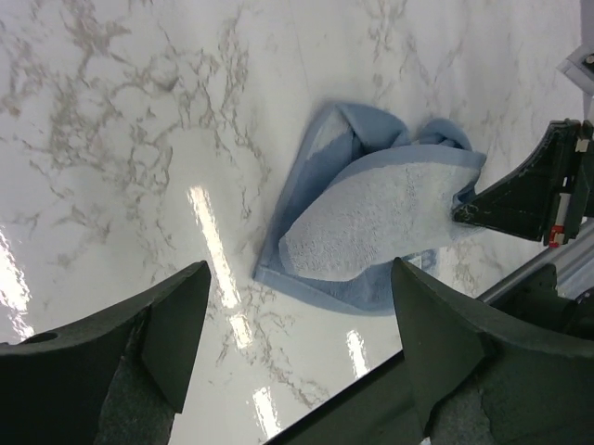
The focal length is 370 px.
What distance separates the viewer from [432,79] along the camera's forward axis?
0.384m

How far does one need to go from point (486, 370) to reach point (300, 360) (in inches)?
10.77

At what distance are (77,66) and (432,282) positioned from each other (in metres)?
0.235

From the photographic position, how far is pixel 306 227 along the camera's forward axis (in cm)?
28.4

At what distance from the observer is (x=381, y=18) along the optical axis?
1.113 ft

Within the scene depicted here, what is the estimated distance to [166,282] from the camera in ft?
0.393

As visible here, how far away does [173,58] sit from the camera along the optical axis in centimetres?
24.7

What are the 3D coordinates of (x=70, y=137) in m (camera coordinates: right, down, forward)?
(-0.142, -0.053, 0.220)

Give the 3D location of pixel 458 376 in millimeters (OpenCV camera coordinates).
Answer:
(37, 36, 86)

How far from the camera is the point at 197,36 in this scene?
0.253 meters

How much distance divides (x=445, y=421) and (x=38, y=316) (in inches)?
9.25

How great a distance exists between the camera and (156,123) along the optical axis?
0.803 feet

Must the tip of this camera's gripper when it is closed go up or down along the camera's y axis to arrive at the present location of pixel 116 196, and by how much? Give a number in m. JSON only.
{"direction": "up", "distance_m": 0.037}

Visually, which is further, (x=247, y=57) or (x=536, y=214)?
(x=536, y=214)

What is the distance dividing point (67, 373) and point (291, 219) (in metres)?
0.247

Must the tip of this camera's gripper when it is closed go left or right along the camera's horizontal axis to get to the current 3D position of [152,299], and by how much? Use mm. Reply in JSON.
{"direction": "left", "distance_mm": 40}

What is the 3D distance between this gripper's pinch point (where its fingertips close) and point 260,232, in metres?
0.148

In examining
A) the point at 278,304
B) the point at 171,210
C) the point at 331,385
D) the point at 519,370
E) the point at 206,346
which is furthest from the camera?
the point at 331,385

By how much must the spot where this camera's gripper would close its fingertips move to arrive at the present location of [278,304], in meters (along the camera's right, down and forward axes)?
(-0.018, 0.050, 0.160)

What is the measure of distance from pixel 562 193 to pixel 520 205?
0.037 m

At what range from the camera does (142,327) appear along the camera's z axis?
89mm

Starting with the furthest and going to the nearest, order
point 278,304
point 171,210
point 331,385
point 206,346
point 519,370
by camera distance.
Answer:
point 331,385, point 278,304, point 206,346, point 171,210, point 519,370

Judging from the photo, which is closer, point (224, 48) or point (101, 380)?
point (101, 380)

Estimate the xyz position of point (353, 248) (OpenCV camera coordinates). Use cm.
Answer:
(4.2, 2.1, 30.2)

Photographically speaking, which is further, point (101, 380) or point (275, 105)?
point (275, 105)

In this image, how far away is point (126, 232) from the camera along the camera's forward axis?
0.792ft

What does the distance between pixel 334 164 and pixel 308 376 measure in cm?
19.4
